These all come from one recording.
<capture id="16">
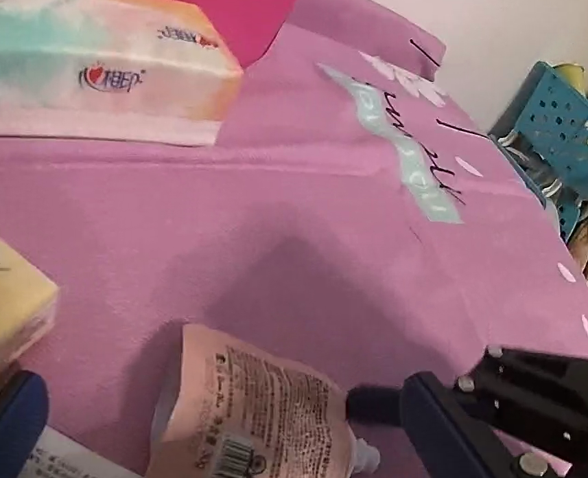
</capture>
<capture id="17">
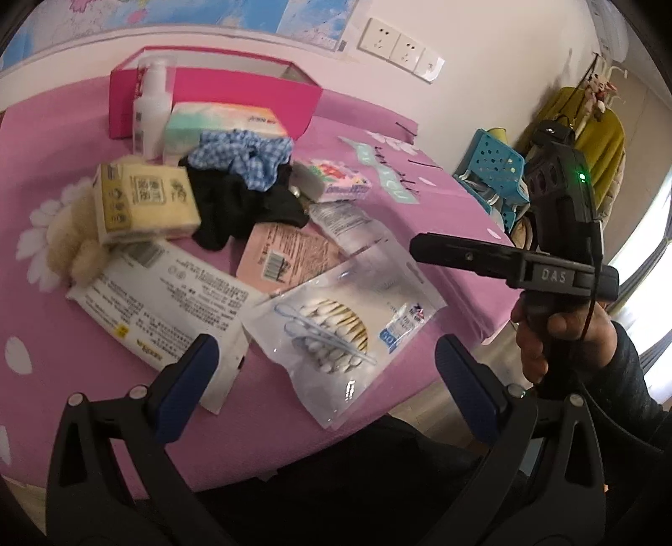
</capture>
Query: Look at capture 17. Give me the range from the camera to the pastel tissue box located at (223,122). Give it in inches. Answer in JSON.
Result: {"value_in": 8.3}
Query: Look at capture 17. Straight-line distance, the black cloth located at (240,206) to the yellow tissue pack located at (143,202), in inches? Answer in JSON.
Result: {"value_in": 2.8}
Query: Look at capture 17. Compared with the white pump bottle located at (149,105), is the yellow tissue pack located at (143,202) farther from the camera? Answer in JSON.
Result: {"value": false}
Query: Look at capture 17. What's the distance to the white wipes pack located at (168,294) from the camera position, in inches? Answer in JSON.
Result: {"value_in": 5.3}
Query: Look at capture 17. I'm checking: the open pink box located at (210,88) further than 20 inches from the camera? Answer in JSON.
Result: {"value": false}
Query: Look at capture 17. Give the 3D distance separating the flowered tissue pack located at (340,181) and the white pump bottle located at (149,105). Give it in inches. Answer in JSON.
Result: {"value_in": 8.4}
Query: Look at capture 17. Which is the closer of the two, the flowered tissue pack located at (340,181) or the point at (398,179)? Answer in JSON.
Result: {"value": "flowered tissue pack located at (340,181)"}
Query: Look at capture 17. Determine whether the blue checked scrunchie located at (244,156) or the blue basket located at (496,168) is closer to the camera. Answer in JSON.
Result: {"value": "blue checked scrunchie"}
